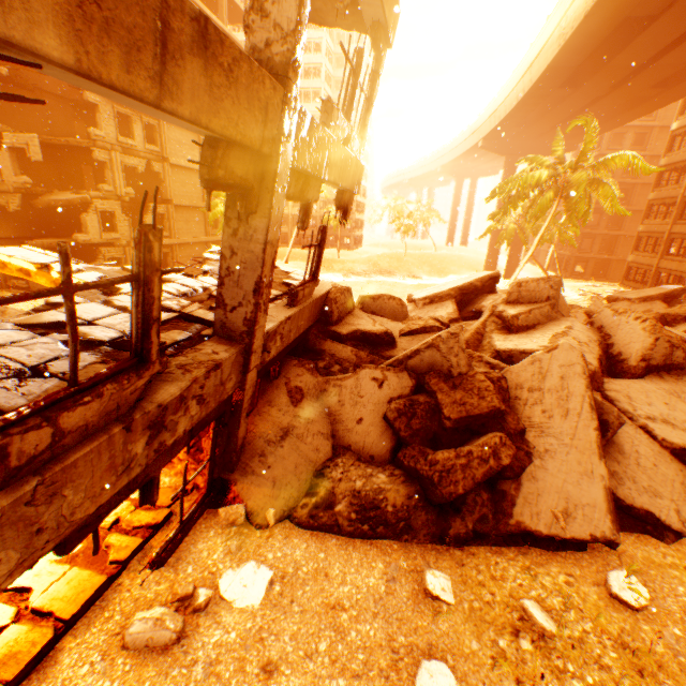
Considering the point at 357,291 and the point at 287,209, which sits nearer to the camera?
the point at 357,291

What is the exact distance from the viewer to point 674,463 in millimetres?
6543

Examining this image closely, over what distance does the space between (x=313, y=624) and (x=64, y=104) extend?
113 feet

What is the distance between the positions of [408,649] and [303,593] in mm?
1382

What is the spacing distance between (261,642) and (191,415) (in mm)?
2643

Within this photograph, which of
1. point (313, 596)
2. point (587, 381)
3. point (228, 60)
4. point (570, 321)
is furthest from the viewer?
point (570, 321)

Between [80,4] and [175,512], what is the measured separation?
5749mm

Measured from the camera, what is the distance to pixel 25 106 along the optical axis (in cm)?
2194

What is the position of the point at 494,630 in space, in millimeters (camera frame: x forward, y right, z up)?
(4238, 1874, -3556)

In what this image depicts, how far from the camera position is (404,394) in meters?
6.41

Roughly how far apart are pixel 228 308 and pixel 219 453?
7.49 ft

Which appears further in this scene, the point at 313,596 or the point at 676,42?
the point at 676,42

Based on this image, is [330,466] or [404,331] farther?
[404,331]

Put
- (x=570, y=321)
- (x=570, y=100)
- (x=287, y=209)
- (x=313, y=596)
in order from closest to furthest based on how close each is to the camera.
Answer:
(x=313, y=596), (x=570, y=321), (x=570, y=100), (x=287, y=209)

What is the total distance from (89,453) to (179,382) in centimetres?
109

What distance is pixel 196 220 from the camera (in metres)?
32.2

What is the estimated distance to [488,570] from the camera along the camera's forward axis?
16.2ft

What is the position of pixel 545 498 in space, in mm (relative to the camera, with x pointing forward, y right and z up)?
(5379, 3169, -2446)

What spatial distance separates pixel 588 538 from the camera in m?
5.00

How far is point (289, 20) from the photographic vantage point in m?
3.41

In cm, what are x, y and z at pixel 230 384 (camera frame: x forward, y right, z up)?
(460, -150, -55)

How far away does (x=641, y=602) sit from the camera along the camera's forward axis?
4465 mm

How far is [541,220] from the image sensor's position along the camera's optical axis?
36281mm
